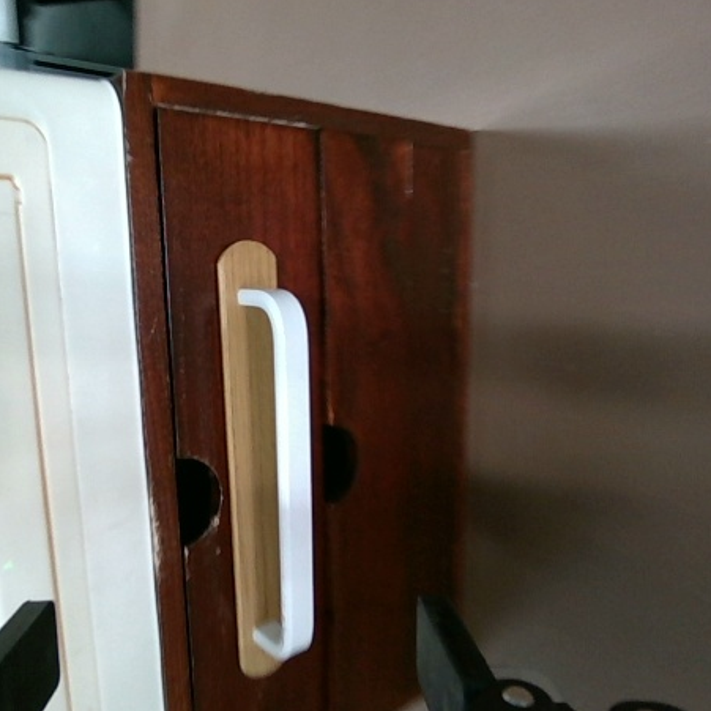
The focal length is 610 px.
To get the white handle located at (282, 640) straight ahead of the gripper, up or down in its camera view? Reply in plain English.
Should be down.
How far does the white handle sit to either side of the jaws? Use millimeters. Roughly is fine. Reply in plain English.
Just about 15 millimeters to the right.
gripper pushed 40 millimeters where it points... still short of the white handle?
Yes
